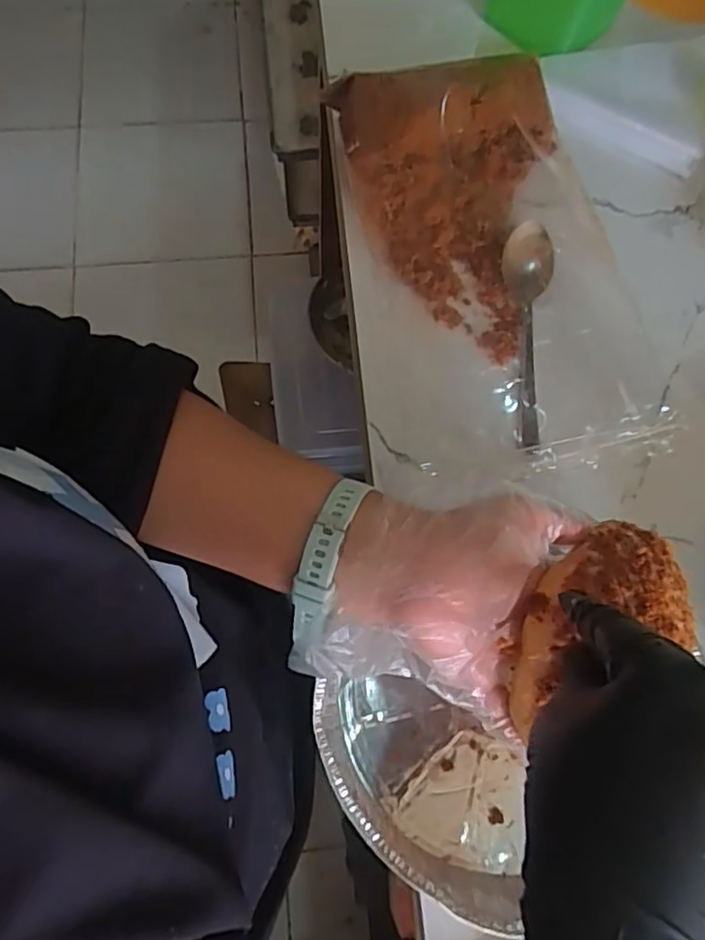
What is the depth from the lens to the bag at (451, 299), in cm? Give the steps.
Edge pixels: (515, 54), (579, 519)
Real size across the view ≈ 32.8 cm
Size in the image = √((579 - 515)² + (519 - 54)²) = 469 px
Focal length ≈ 620 px
Depth = focal length × real size / size in the image = 620 × 32.8 / 469 = 43.4 cm
